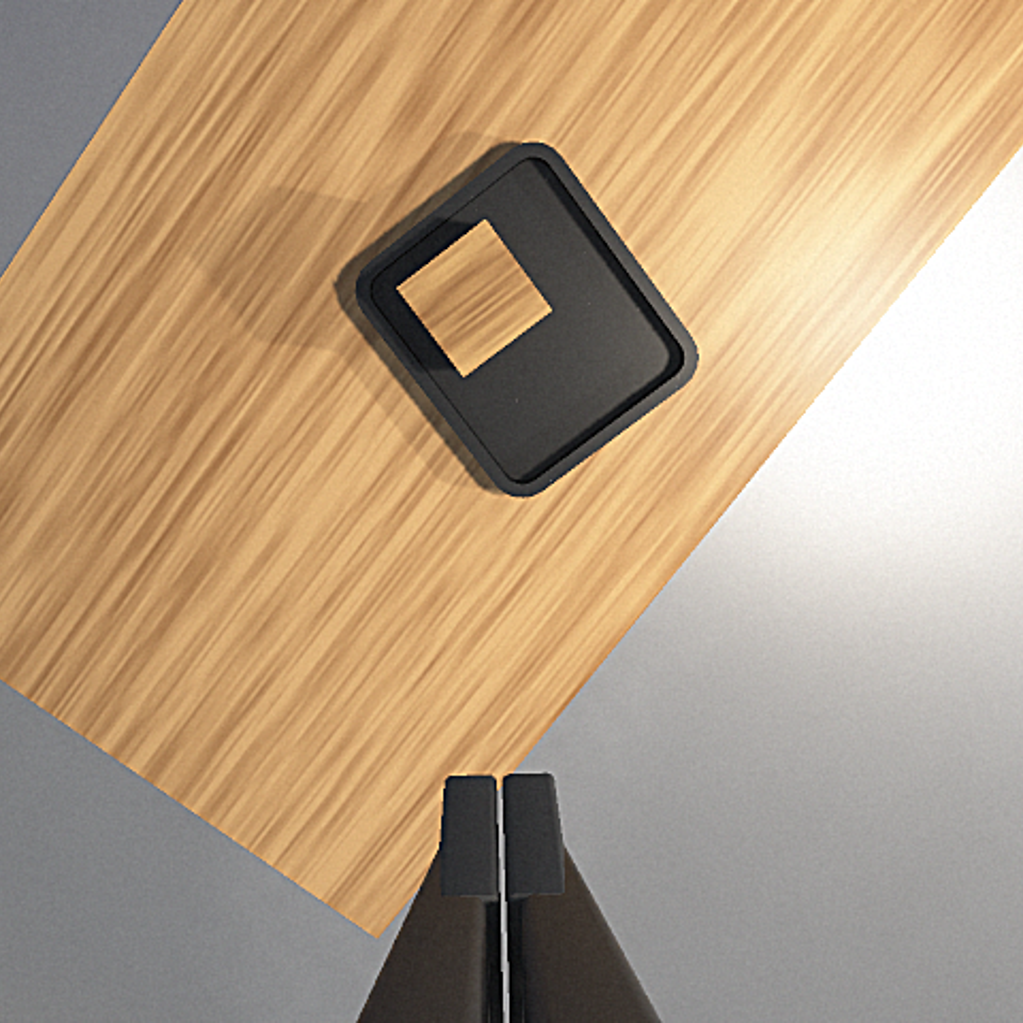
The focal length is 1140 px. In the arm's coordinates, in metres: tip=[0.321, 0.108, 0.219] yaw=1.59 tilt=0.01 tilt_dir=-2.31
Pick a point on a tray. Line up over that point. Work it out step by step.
Tray: pixel (565, 356)
Going straight down, the gripper lands at: (498, 506)
Error right in the picture ≈ 0.027 m
Error up in the picture ≈ 0.057 m
Picture right, in the arm's axes = (cos(yaw), sin(yaw)) = (cos(1.59), sin(1.59)) = (-0.019, 1.000)
Picture up, in the arm's axes = (-sin(yaw), cos(yaw)) = (-1.000, -0.019)
Move = error right · picture right + error up · picture up = 0.027 · (-0.019, 1.000) + 0.057 · (-1.000, -0.019) = (-0.058, 0.026) m
Target = tip + move = (0.321, 0.108) + (-0.058, 0.026) = (0.263, 0.134) m
Length of the move = √((-0.058)² + 0.026²) = 0.064 m
Lined up before moving (within 0.02 m)? 0.064 ≥ 0.02, so no
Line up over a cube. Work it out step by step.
Cube: pixel (474, 299)
Going straight down, the gripper lands at: (498, 506)
Error right in the picture ≈ -0.006 m
Error up in the picture ≈ 0.080 m
Picture right, in the arm's axes = (cos(yaw), sin(yaw)) = (cos(1.59), sin(1.59)) = (-0.019, 1.000)
Picture up, in the arm's axes = (-sin(yaw), cos(yaw)) = (-1.000, -0.019)
Move = error right · picture right + error up · picture up = -0.006 · (-0.019, 1.000) + 0.080 · (-1.000, -0.019) = (-0.080, -0.008) m
Target = tip + move = (0.321, 0.108) + (-0.080, -0.008) = (0.241, 0.100) m
Length of the move = √((-0.080)² + (-0.008)²) = 0.080 m
Lined up before moving (within 0.02 m)? 0.080 ≥ 0.02, so no
